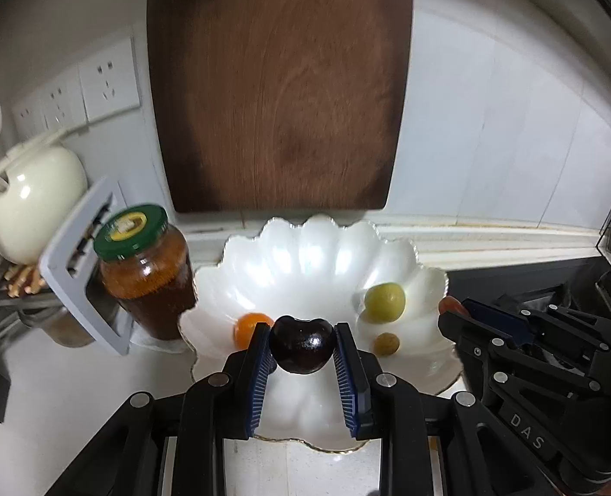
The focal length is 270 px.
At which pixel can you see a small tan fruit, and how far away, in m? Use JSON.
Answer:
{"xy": [387, 344], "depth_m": 0.259}

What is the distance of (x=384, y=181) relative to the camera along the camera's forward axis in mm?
300

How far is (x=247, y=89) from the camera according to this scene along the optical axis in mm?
226

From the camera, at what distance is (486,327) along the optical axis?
11.6cm

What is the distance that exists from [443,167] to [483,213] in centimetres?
13.6

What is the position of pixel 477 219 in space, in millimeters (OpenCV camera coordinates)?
(300, -53, 393)

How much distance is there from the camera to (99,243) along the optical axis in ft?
0.636

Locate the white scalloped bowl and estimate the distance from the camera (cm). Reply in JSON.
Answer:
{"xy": [318, 246], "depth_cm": 35.6}

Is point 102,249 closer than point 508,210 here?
Yes

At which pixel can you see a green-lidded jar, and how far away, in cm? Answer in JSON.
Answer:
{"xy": [147, 272], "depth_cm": 21.3}

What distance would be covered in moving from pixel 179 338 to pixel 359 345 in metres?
0.209

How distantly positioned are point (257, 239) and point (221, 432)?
0.282 meters

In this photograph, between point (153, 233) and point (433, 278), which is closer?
point (153, 233)

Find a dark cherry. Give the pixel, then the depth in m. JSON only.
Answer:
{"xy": [301, 344], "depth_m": 0.106}

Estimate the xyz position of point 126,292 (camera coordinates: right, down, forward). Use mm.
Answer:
(-167, 39, 206)

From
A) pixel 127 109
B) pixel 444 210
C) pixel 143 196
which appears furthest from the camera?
pixel 444 210

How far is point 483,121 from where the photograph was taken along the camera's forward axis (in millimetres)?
278

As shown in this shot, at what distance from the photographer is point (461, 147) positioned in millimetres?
306

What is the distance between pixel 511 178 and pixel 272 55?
1.320 feet

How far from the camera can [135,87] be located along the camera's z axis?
21.8cm

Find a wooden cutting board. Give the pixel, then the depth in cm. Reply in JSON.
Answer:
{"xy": [279, 90], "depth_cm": 23.0}

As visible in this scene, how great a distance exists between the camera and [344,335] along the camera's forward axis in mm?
107
